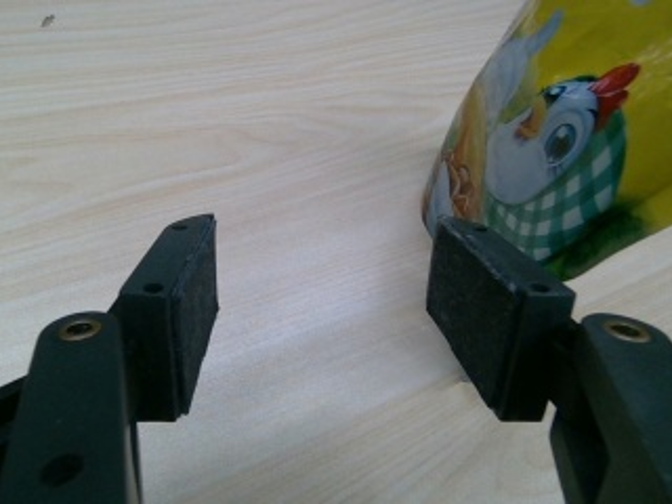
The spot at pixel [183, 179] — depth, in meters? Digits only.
0.198
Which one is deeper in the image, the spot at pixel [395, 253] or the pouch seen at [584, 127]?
spot at pixel [395, 253]
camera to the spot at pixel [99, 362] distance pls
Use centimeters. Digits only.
6.3
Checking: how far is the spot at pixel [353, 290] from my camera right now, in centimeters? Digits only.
17.9
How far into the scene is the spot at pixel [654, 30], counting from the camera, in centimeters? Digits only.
10.5
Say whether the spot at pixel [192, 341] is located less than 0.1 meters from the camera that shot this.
yes
